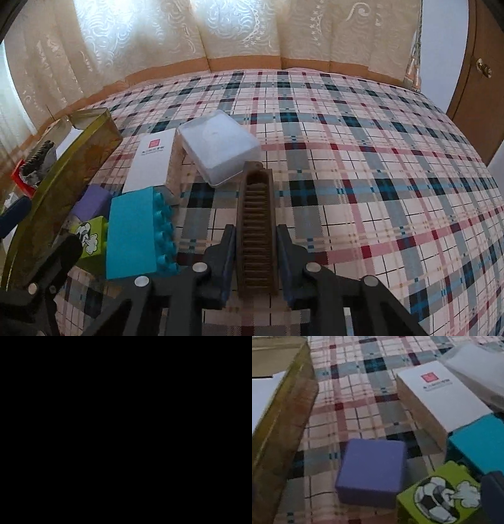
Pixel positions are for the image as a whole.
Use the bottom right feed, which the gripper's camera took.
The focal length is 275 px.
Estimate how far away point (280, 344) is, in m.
0.235
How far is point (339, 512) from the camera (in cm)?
15.2
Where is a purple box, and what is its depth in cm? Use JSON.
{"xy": [372, 472], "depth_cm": 15.3}
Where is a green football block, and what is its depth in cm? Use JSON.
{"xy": [439, 504], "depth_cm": 12.0}
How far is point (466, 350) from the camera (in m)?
0.240
